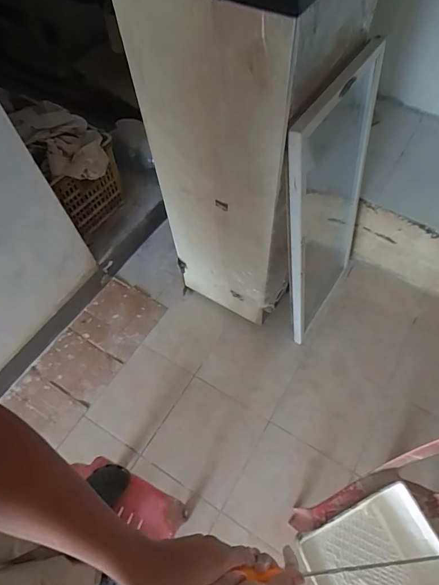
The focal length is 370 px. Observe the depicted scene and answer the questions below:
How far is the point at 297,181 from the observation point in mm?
1016

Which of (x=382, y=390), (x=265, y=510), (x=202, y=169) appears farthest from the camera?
(x=382, y=390)

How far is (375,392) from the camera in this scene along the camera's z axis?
1.59 meters

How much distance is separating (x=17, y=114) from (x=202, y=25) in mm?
1316

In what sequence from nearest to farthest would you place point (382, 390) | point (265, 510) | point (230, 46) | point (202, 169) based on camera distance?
point (230, 46) < point (202, 169) < point (265, 510) < point (382, 390)

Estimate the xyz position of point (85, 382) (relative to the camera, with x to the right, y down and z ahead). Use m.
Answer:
(-0.586, 0.399, 1.685)

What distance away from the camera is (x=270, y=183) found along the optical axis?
1.07 meters

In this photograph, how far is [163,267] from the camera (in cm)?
204.0

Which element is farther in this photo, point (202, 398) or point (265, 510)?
point (202, 398)

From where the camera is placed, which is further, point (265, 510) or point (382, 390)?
point (382, 390)

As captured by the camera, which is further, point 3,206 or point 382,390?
point 382,390

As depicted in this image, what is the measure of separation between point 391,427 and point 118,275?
1435 millimetres

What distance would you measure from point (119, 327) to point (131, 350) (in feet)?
0.43

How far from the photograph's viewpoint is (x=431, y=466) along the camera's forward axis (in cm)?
139.7

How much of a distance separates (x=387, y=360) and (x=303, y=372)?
43.0 cm

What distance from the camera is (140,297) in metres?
1.86

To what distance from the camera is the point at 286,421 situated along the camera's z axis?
60.84 inches

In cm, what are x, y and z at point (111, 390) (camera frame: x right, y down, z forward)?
(-46.9, 43.4, 166.8)

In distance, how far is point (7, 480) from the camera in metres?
0.35

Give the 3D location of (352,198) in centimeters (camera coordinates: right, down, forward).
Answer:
(61.6, -43.4, 166.6)

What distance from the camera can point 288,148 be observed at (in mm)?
912

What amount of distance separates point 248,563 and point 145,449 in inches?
46.33

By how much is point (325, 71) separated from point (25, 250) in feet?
3.97
